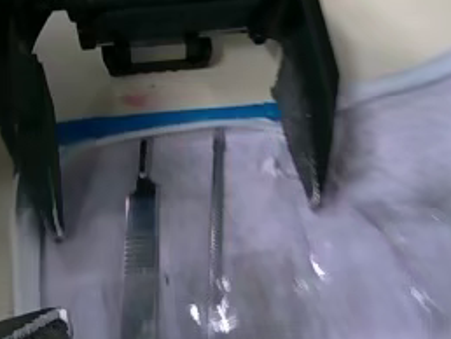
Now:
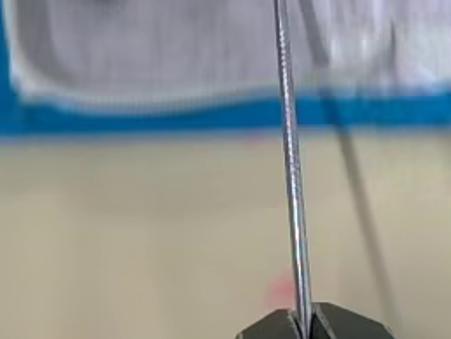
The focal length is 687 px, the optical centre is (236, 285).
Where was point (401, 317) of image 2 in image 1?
out of view
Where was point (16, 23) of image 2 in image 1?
out of view
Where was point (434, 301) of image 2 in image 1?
out of view
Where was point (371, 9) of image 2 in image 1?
out of view
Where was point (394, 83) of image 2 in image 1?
out of view
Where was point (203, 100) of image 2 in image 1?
out of view
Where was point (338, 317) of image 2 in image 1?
on the gripper
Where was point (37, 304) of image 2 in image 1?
out of view
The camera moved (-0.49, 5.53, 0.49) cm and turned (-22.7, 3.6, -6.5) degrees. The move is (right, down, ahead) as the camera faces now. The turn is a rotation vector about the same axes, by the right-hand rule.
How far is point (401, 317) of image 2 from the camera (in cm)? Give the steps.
Same point in image 1: out of view, so can't triangulate
Depth ~ 14.8 cm
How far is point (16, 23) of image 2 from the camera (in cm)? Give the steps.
Same point in image 1: out of view, so can't triangulate
Depth ~ 14.9 cm
